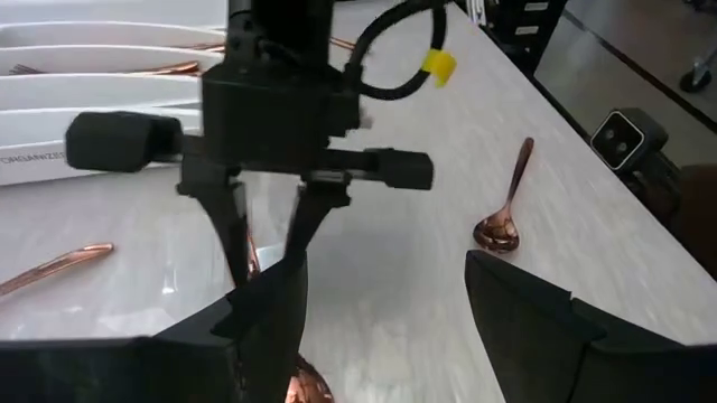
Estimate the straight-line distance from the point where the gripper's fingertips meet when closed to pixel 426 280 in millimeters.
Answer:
163

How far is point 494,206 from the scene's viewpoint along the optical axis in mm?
311

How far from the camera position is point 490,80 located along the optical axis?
43.9cm

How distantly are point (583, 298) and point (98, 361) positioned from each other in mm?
291

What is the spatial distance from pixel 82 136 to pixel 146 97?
0.25 m

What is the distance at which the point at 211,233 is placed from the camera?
11.39 inches

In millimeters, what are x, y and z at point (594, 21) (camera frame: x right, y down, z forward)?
(1578, -1244, 2434)

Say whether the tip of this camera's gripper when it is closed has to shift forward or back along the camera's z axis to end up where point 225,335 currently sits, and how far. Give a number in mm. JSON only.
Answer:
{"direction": "back", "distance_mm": 52}

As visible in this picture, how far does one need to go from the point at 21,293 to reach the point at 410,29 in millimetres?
519

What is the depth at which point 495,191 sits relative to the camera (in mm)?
322

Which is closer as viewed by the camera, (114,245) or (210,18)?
(114,245)

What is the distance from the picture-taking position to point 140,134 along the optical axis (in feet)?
0.56

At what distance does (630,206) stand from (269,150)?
317 millimetres

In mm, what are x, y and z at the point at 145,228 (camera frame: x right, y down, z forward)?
(-174, 19, 290)

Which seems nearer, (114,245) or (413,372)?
(413,372)

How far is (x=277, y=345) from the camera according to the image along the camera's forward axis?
0.242 ft

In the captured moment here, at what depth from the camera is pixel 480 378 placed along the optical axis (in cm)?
22.0

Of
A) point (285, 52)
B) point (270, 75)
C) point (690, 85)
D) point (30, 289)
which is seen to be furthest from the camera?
point (690, 85)

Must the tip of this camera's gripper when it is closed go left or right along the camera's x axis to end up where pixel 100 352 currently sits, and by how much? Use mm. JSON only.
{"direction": "left", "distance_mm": 35}

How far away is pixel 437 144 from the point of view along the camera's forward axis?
14.27 inches

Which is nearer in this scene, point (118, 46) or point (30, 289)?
point (30, 289)

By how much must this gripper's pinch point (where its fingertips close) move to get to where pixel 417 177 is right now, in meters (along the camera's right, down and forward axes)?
(0.020, -0.034, 0.088)

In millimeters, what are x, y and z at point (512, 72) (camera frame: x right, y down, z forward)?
(189, -167, 452)

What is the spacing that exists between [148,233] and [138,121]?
5.63 inches

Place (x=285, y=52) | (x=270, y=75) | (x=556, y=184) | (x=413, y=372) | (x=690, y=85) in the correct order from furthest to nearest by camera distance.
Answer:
(x=690, y=85) > (x=556, y=184) > (x=413, y=372) > (x=285, y=52) > (x=270, y=75)

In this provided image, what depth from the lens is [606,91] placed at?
189.5cm

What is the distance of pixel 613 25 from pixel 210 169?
306.6 centimetres
